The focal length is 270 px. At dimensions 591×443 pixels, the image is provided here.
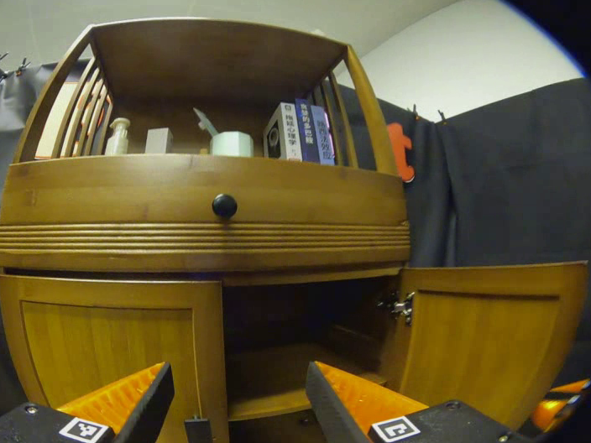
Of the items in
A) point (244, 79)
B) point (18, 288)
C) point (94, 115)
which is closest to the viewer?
point (18, 288)

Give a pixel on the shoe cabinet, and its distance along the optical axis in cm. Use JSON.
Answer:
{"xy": [207, 215], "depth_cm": 26.6}

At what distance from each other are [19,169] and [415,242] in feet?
3.415

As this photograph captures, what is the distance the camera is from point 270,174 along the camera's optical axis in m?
0.301

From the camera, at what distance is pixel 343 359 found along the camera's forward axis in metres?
0.466

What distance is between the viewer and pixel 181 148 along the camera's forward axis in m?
0.615

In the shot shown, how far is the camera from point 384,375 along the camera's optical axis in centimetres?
35.6

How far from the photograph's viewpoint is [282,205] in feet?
0.994

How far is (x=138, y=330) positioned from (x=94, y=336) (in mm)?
52

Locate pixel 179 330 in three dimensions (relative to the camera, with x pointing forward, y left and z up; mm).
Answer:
(237, 117, -128)

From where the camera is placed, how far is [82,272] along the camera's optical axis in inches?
7.98

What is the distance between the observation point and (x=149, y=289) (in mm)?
227

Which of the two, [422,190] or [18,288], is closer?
[18,288]

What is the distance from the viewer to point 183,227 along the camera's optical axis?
9.98 inches

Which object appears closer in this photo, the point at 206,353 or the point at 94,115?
the point at 206,353

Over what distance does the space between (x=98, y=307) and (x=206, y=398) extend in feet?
0.573

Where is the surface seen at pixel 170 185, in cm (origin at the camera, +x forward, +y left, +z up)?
(25.2, 12.6, 4.4)

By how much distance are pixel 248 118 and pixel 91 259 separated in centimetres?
62.8
